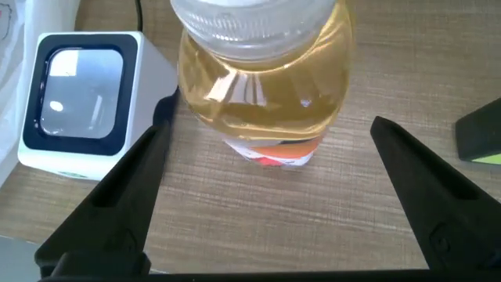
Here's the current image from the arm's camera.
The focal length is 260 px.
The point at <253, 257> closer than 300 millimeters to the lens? Yep.
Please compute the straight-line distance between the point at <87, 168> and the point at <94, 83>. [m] 0.064
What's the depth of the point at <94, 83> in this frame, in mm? 196
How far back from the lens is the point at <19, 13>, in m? 0.307
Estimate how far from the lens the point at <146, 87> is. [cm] 19.2
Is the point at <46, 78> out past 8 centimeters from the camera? Yep.
